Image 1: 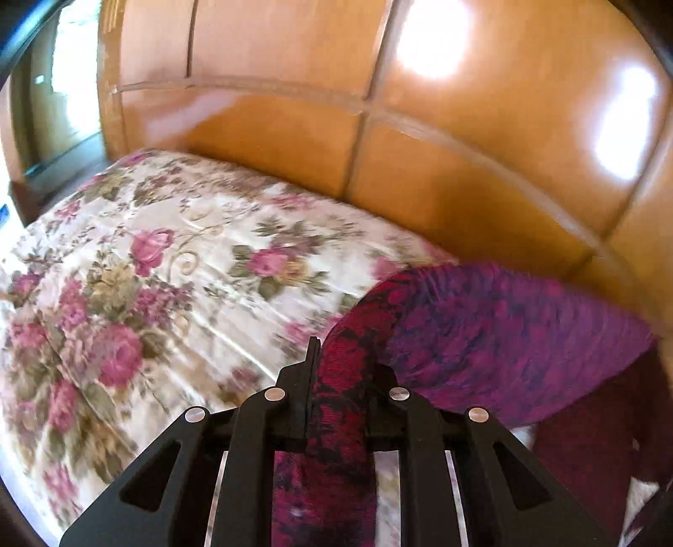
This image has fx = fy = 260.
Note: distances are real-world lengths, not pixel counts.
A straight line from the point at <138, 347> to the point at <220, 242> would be 12 centimeters long.
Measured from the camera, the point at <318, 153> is 36 centimeters away.
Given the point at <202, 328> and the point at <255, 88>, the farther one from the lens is the point at <255, 88>.
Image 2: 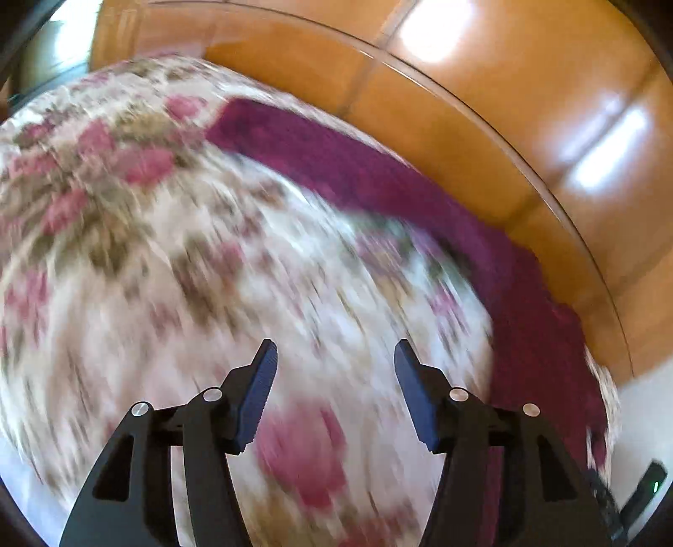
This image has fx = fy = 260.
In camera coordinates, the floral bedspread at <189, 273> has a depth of 16 centimeters.
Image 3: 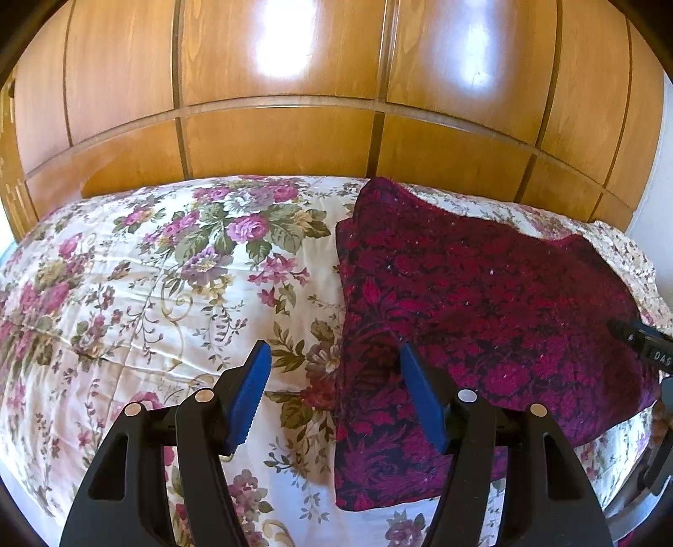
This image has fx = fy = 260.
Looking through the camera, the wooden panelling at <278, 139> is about 44 centimeters away.
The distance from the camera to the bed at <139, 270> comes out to 24 centimeters.
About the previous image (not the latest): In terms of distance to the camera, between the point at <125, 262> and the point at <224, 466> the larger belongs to the point at <125, 262>.
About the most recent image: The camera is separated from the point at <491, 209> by 39 centimeters.
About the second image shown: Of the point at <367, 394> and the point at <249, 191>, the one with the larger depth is the point at <249, 191>.
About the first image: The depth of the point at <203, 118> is 38 centimeters.
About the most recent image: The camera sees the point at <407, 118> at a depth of 41 centimeters.
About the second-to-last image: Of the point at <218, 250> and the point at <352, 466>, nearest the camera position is the point at <352, 466>.
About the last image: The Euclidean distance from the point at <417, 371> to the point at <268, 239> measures 24 centimeters.
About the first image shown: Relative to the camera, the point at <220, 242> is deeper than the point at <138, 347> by 7 centimeters.
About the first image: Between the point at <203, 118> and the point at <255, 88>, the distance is 15 centimeters.
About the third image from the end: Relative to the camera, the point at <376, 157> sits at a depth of 33 centimeters.
